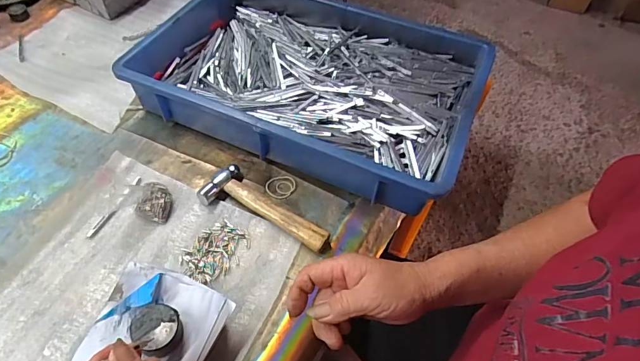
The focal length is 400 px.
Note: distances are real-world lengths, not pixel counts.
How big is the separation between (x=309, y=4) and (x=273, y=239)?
370 millimetres

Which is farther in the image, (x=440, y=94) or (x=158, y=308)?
(x=440, y=94)

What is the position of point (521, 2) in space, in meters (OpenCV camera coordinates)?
(0.738, -0.657, 1.539)

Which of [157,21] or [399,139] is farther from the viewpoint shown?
[157,21]

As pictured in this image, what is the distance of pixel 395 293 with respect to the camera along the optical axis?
32.0cm

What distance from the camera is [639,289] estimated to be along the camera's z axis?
221 mm

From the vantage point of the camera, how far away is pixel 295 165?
496 mm

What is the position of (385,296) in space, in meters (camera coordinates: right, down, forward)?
(0.049, 0.090, 0.317)

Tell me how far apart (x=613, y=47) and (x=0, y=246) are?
5.739 feet

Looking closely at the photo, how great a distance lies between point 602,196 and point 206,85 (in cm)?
46.6

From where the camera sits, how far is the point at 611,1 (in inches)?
59.03

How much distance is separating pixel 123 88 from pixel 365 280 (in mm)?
426

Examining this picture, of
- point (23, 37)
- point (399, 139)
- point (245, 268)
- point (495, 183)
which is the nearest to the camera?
point (245, 268)

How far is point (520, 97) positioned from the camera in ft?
4.361

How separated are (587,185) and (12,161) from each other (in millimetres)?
1285

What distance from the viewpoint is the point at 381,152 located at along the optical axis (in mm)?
479

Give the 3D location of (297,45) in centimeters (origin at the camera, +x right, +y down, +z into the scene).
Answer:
(-3.5, -19.9, 59.1)

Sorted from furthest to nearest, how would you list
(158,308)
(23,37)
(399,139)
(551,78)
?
(551,78)
(23,37)
(399,139)
(158,308)

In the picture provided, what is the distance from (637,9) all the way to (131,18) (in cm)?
160.6

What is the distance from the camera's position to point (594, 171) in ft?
3.793

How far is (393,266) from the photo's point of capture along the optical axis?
33.7 centimetres

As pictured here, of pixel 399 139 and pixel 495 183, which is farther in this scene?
pixel 495 183

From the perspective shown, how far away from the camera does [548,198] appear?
1115 mm
